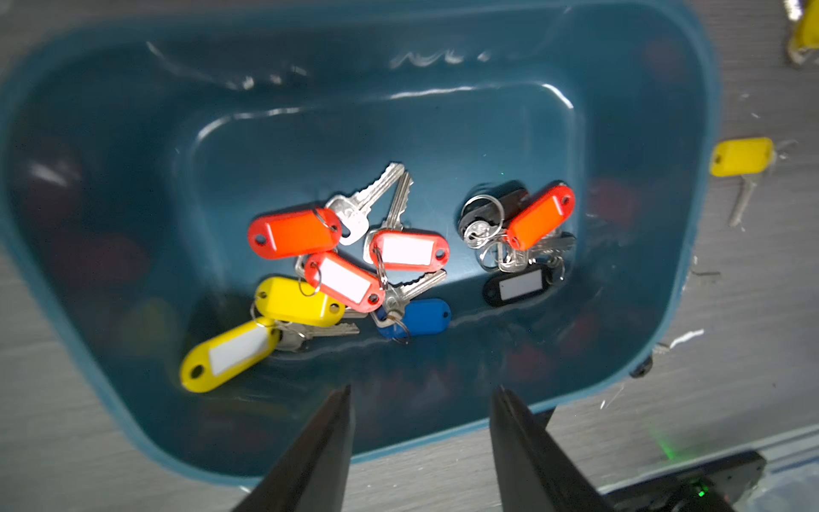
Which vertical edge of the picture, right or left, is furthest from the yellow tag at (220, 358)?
right

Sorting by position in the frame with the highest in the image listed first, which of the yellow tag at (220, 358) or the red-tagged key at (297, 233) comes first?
the red-tagged key

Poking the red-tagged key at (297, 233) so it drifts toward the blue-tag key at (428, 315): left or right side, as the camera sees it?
left

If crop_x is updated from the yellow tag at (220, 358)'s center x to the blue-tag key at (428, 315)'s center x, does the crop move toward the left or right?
right

